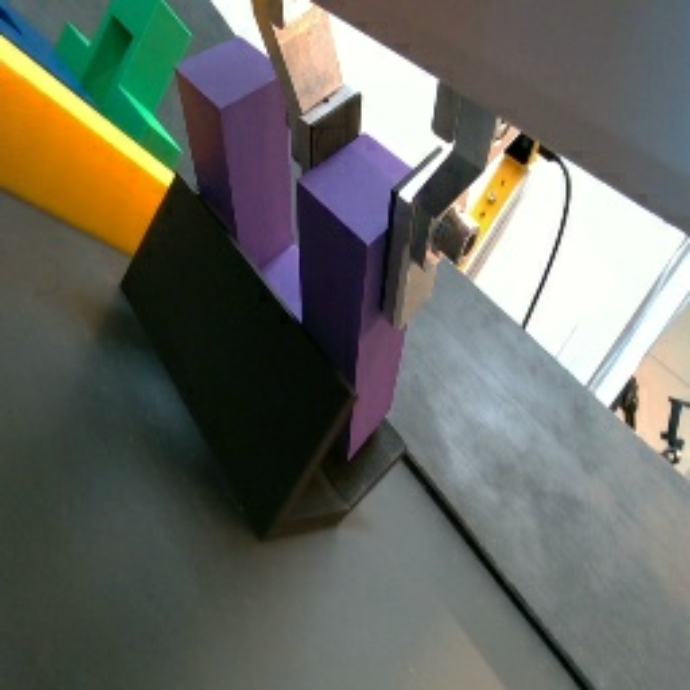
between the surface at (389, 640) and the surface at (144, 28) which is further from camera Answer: The surface at (144, 28).
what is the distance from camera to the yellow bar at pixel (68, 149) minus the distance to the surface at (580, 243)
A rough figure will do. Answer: Approximately -35 centimeters.
